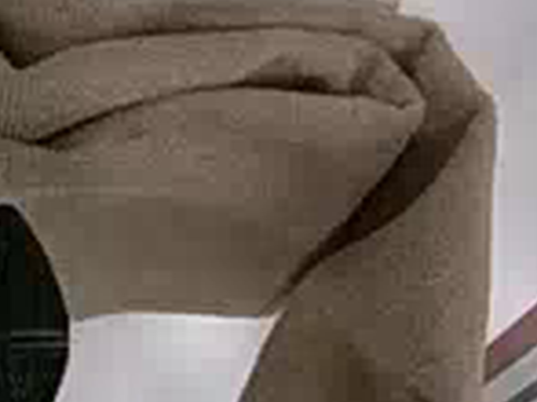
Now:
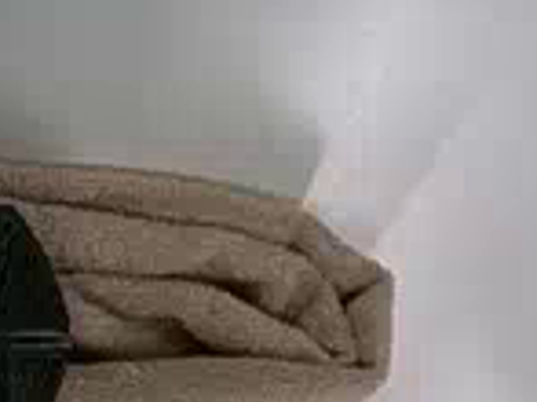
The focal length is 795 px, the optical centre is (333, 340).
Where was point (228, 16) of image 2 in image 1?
out of view
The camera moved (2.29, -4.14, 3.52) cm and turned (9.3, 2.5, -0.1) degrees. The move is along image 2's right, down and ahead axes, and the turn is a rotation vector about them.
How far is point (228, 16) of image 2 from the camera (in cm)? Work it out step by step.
Match in image 1: out of view, so can't triangulate
Estimated depth: about 19.2 cm
